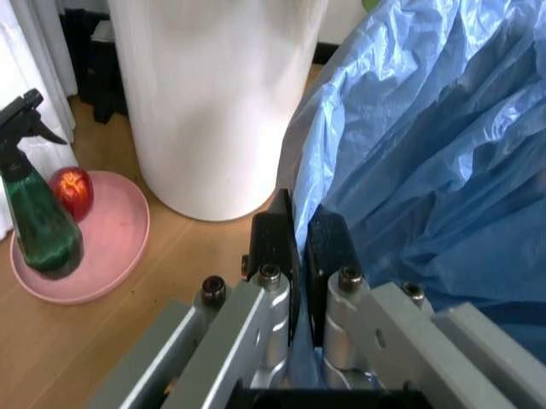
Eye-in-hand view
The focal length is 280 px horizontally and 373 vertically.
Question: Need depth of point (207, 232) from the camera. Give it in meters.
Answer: roughly 0.559 m

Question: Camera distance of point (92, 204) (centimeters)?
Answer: roughly 51.0 cm

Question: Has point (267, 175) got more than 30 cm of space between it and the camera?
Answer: yes

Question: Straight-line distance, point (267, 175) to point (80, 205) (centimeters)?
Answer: roughly 33.7 cm

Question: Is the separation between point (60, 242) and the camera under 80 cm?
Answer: yes

